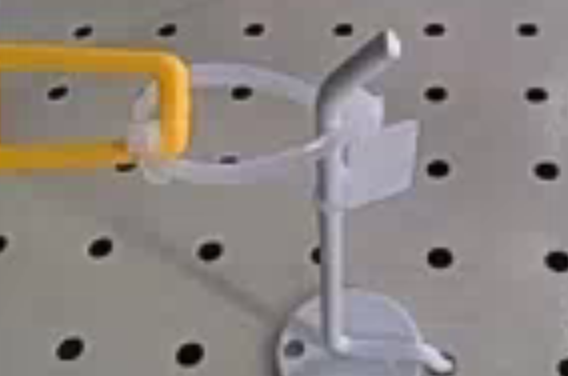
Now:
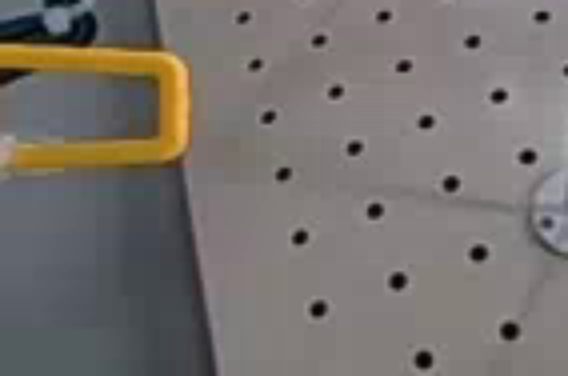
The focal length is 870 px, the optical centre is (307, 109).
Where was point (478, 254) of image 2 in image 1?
[188, 355]
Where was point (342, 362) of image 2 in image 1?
out of view
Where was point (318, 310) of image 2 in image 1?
out of view
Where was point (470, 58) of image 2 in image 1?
hidden
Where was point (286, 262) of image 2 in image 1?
out of view
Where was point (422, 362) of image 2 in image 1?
out of view
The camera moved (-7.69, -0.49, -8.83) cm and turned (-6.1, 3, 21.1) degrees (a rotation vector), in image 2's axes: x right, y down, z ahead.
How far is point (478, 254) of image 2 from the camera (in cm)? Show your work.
Match in image 1: (188, 355)
Lens distortion: small
Without the rotation = (188, 355) rotated by (6.1, -3, -21.1) degrees = (224, 294)
Disparity in x = 224 - 478 = -254 px
Pixels from centre = 224 - 307 = -83 px
Depth = (focal length · move right - pixels from centre · move ahead) / disparity = (870 · (-7.69) - (-83) · (-8.83)) / (-254) = (-6690.3 - 732.89) / (-254) = -7423.19 / (-254) = 29.2 cm
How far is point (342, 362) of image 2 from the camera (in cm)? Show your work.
Match in image 1: out of view, so can't triangulate
Depth by eye ≈ 28.4 cm
